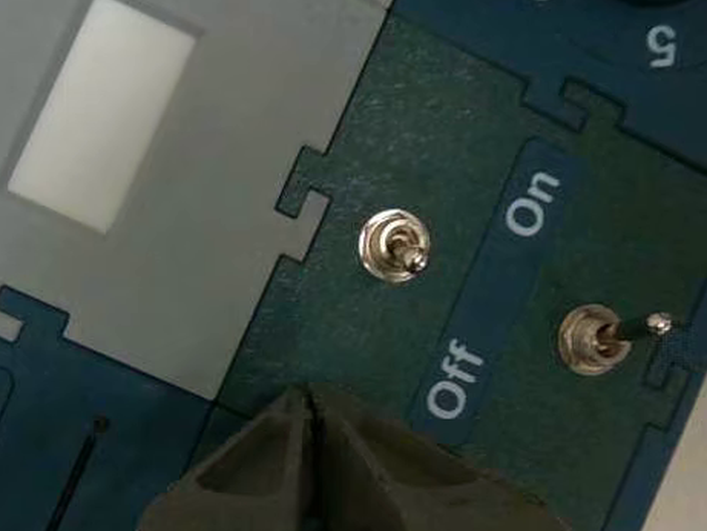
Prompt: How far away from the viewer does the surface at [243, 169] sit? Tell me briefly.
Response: 151 mm or so.

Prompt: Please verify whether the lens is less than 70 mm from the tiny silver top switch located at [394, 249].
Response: no

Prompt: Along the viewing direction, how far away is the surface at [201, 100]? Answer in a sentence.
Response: The camera is 149 mm from the surface at [201, 100].

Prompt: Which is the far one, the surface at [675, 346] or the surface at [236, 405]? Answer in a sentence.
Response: The surface at [675, 346] sits farther back.

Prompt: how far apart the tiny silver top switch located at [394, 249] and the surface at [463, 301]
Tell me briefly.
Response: Roughly 21 mm.

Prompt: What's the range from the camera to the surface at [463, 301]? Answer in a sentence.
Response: The depth is 161 mm.

